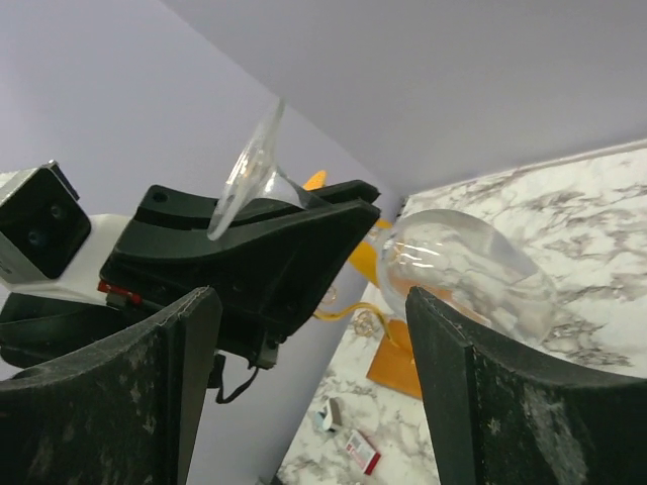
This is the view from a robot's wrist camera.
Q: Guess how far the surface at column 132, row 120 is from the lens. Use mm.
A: 748mm
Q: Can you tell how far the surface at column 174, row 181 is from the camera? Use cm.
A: 78cm
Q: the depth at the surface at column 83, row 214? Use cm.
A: 20cm
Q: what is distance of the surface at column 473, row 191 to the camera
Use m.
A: 0.82m
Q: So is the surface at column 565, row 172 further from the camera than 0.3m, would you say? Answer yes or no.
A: Yes
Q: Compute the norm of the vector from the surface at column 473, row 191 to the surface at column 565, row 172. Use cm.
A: 19cm
